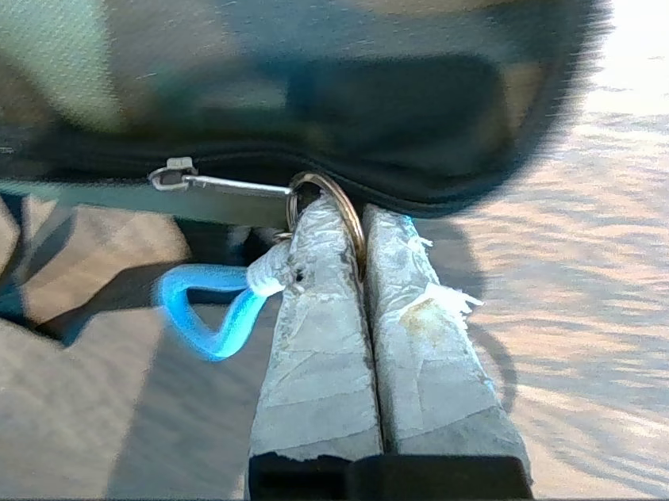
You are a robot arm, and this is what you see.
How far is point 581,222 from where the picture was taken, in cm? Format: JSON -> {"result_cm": 26.8}
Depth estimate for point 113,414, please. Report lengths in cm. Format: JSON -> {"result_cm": 34.7}
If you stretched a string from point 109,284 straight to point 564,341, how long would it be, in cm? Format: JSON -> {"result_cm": 27.0}
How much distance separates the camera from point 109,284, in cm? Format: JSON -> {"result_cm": 31.0}
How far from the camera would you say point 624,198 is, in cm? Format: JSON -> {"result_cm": 26.1}
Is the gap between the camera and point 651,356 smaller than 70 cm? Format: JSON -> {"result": true}
